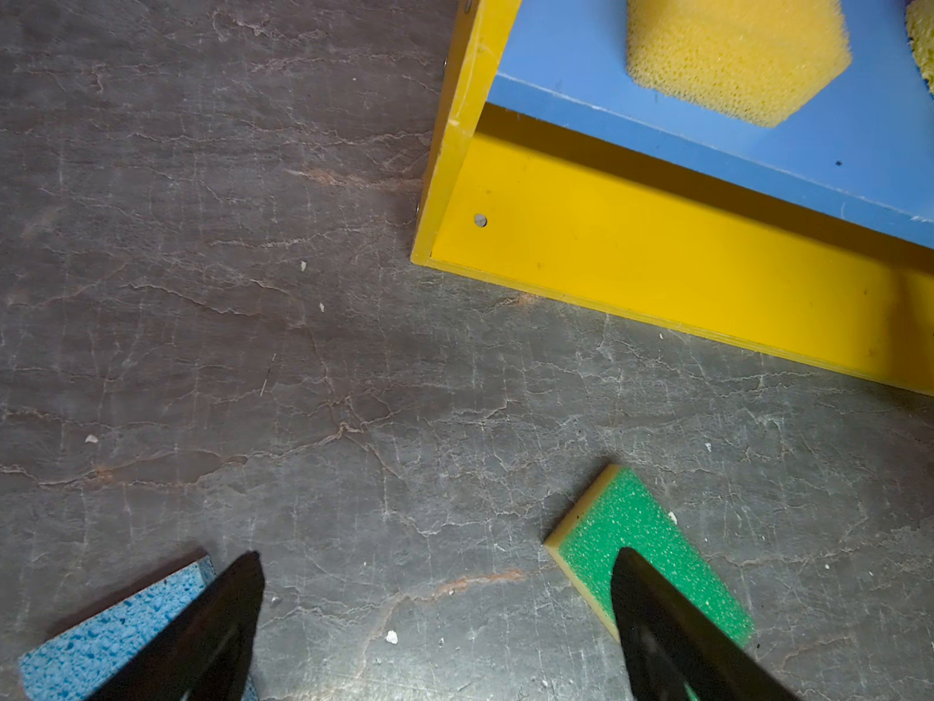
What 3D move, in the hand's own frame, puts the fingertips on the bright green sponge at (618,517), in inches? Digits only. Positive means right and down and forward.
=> (4.3, 4.1, 4.1)
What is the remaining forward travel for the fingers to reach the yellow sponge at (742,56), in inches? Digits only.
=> 4.0
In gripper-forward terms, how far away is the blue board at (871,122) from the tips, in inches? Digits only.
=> 5.3
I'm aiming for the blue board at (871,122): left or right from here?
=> right
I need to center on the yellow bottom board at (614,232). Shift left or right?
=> right
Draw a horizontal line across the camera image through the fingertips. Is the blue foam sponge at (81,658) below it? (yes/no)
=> yes
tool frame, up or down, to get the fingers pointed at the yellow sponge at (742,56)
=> up
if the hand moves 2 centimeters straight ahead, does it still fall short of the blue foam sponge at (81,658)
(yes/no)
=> yes
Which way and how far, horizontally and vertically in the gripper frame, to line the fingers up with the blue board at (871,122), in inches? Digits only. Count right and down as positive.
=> (7.6, -3.6)
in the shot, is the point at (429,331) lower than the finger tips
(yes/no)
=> no
